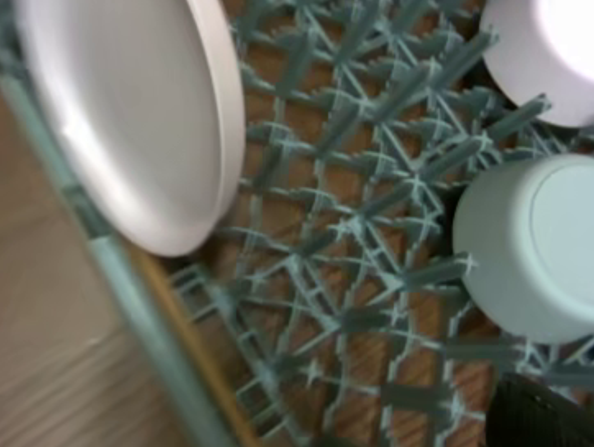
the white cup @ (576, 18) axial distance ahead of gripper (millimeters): 285
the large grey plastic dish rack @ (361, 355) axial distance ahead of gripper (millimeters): 203
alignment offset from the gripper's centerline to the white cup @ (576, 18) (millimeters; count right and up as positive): (+218, +39)
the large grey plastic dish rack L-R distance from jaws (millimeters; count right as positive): +83
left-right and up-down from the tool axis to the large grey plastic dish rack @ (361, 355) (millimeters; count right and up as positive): (+83, -162)
